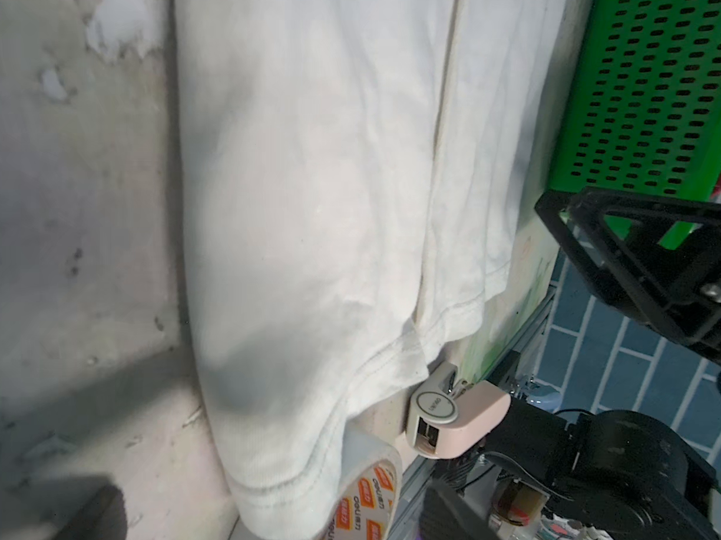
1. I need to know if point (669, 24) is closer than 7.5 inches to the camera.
no
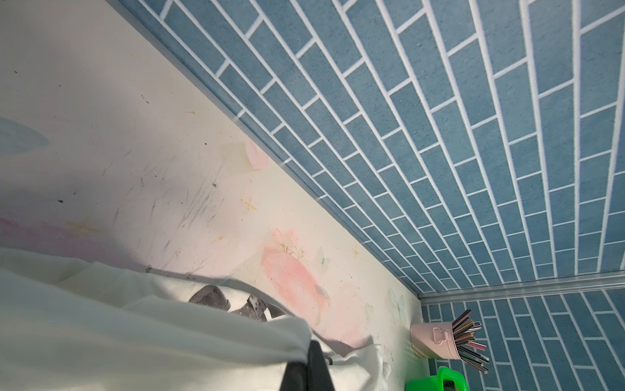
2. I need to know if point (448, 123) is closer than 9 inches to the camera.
no
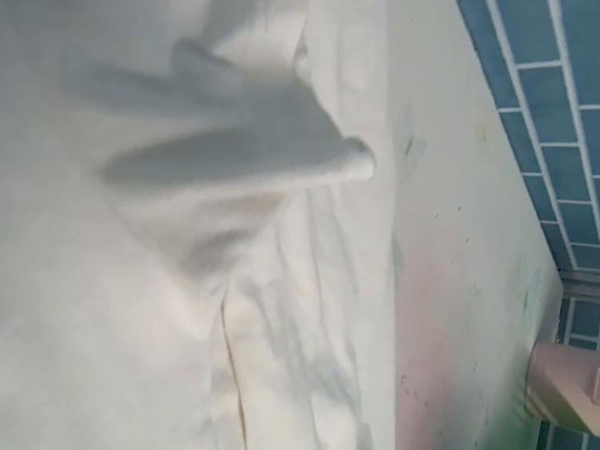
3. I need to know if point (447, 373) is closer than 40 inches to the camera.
yes
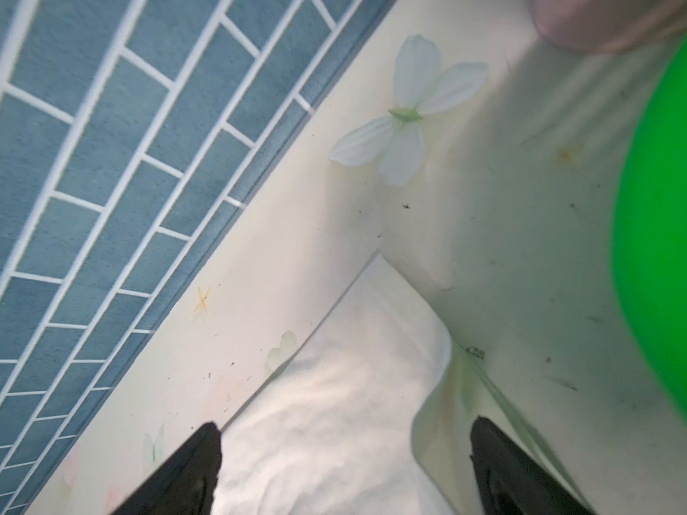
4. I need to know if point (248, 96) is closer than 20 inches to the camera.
yes
